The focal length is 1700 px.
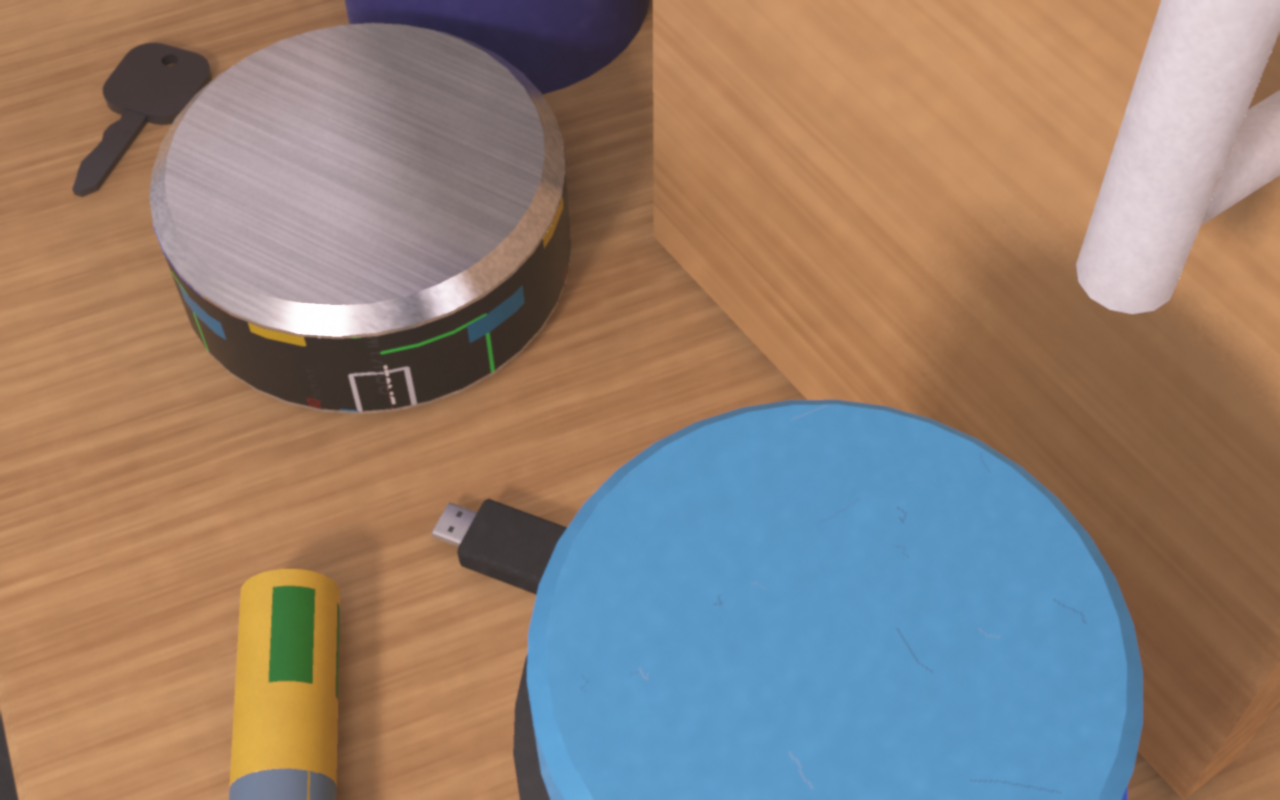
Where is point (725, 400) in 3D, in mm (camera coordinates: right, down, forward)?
(18, 0, 353)

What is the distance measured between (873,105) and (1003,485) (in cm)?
11.2

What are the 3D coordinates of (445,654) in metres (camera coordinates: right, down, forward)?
(-0.037, 0.048, 0.321)

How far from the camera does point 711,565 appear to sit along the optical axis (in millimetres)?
170

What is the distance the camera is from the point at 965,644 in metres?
0.165

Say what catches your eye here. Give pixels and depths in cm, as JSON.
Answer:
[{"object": "can", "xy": [365, 216], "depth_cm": 33.6}]

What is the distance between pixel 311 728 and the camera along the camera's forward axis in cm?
29.5

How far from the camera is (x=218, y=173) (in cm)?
34.3

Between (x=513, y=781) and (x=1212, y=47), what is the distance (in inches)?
7.82

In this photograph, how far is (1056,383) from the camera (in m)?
0.267

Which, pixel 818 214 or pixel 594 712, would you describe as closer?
pixel 594 712

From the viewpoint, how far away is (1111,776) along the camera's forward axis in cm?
15.7

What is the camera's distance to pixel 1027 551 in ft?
0.559

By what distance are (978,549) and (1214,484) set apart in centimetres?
9.0

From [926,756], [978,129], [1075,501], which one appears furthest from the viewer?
[1075,501]

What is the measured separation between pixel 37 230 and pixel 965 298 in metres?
0.216

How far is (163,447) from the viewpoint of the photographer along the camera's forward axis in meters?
0.348

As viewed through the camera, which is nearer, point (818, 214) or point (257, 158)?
point (818, 214)
